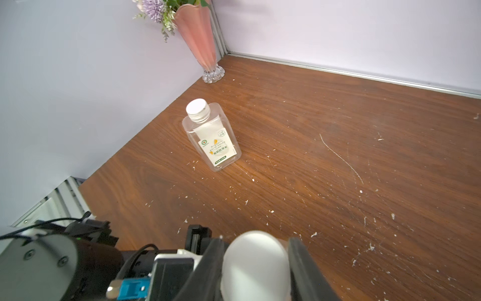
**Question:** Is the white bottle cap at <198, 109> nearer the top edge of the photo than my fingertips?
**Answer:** yes

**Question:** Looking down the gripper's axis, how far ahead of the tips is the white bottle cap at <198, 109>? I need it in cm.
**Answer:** ~24.2 cm

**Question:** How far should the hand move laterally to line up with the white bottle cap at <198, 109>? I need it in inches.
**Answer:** 3.7 in to the left

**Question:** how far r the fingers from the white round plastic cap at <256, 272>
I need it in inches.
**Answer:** ~0.8 in

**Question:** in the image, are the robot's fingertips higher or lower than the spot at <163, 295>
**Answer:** higher

